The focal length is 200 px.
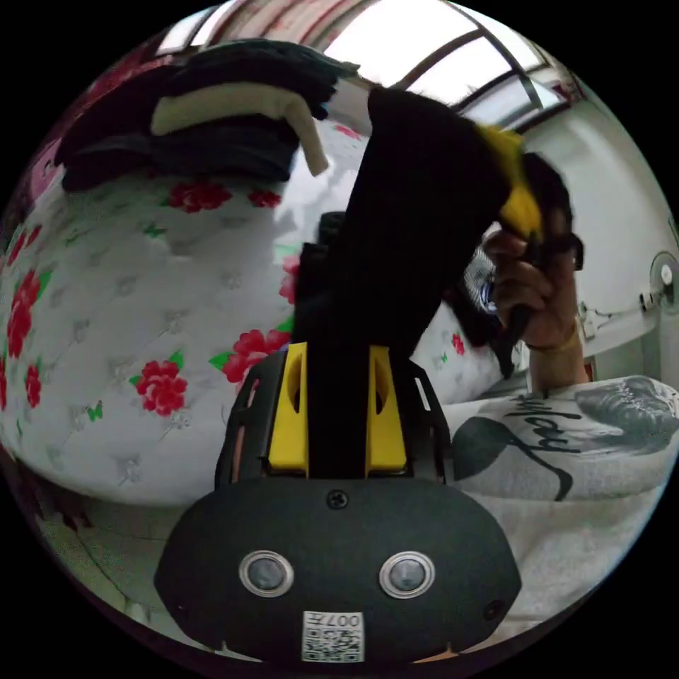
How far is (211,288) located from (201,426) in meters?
0.235

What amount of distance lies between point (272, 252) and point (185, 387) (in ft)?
1.039

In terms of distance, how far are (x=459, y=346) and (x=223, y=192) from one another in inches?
35.35

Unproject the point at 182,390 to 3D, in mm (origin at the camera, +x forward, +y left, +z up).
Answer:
(242, 248, -70)

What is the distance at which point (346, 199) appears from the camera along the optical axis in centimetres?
58.6

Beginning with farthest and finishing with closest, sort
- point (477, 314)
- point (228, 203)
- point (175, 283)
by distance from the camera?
point (477, 314) > point (228, 203) > point (175, 283)

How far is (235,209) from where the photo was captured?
1.205 feet

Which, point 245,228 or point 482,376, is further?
point 482,376

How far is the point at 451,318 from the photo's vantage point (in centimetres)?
69.4

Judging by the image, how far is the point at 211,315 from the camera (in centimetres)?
29.5

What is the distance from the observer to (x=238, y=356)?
0.304 meters

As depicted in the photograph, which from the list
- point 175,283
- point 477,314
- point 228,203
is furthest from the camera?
point 477,314

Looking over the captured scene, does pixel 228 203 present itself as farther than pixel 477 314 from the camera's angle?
No

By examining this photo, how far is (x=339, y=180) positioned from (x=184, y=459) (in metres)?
0.928

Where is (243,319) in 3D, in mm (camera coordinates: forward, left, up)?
(323, 174, 46)

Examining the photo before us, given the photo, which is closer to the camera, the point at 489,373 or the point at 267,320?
the point at 267,320

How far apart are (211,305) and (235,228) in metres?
0.197

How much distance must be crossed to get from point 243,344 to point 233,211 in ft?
1.086

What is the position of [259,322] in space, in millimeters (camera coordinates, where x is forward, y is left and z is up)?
(336, 148, 40)

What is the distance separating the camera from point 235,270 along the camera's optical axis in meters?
0.336

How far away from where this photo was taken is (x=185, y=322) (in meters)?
0.270

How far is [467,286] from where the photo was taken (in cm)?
68.7

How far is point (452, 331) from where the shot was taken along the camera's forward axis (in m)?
0.674
